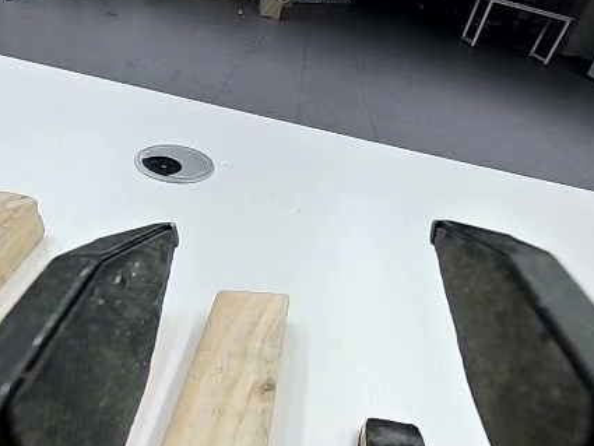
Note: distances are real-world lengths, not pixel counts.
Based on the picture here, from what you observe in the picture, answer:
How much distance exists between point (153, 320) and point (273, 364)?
9.8cm

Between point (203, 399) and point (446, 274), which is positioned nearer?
point (446, 274)

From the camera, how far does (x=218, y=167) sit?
0.34 m

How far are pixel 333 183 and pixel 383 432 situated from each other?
21.4 cm

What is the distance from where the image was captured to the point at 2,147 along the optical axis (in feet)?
0.97

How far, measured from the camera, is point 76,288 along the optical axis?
66 millimetres

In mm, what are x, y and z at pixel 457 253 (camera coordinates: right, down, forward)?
(34, 6, 89)

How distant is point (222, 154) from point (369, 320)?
190 millimetres

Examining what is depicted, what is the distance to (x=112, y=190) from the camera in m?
0.28

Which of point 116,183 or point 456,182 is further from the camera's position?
point 456,182

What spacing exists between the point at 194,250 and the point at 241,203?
0.06 metres

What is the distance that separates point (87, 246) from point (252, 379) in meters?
0.11

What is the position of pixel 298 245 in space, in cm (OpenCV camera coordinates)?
(0.1, 1.5, 27.9)

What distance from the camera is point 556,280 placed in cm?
6.6

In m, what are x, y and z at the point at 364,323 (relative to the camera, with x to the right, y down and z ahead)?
(0.037, 0.055, 0.235)

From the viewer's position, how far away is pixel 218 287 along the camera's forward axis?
23.4cm

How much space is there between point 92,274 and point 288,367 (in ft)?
0.49

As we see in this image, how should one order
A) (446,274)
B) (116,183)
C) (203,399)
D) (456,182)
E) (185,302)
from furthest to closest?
(456,182) > (116,183) > (185,302) > (203,399) > (446,274)

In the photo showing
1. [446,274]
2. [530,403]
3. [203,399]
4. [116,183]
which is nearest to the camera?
[530,403]

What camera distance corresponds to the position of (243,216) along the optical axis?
0.29m

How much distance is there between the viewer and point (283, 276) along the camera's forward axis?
0.25 m

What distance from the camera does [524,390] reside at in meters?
0.06

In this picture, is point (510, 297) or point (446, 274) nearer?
point (510, 297)
